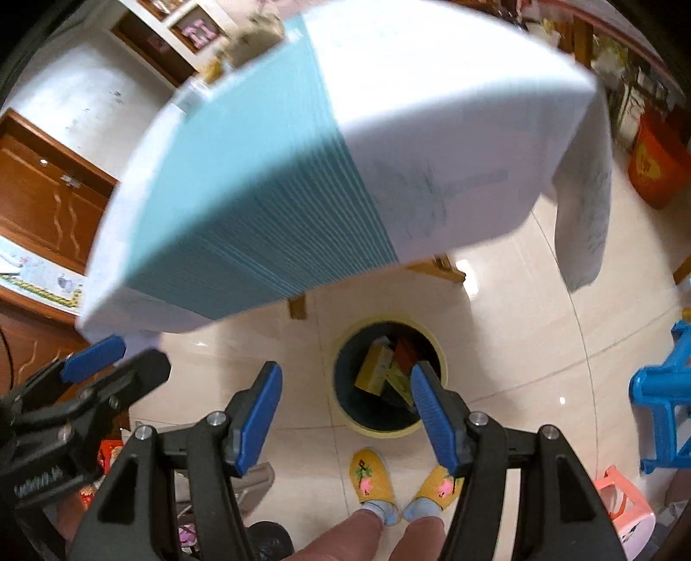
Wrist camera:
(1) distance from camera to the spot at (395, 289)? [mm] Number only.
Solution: 747
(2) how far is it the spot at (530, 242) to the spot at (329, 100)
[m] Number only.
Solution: 0.737
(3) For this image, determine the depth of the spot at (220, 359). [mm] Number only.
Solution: 945
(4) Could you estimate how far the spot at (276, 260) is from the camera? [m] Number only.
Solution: 0.196
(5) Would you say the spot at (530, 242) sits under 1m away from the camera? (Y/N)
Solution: Y
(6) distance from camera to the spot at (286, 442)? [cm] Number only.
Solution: 74.8
